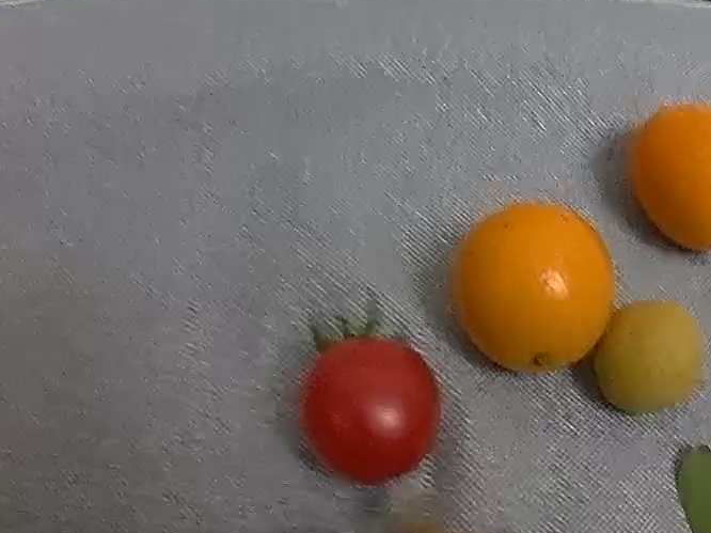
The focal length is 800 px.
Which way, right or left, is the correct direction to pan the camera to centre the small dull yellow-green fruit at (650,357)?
right
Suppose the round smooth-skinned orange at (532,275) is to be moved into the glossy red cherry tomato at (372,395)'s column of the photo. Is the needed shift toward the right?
no
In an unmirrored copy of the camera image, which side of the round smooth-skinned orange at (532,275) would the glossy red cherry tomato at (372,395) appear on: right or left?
left
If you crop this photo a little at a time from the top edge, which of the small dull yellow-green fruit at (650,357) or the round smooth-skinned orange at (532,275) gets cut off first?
the round smooth-skinned orange
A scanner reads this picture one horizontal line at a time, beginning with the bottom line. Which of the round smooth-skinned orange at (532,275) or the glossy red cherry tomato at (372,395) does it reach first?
the glossy red cherry tomato
